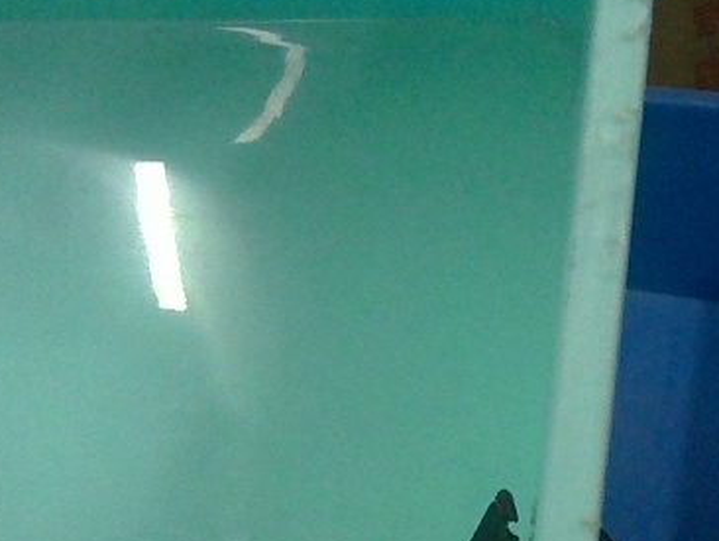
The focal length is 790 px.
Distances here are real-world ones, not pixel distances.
distance the spot at pixel column 105, row 443 to the spot at pixel column 387, row 44: 102 mm
the spot at pixel column 105, row 443 camera depth: 170 mm
the spot at pixel column 380, row 233 depth estimate: 162 mm
the spot at pixel column 332, row 392 distance from viewpoint: 155 mm
the spot at pixel column 419, row 510 camera range: 142 mm
lens-to-spot at pixel column 344, row 235 distance: 165 mm
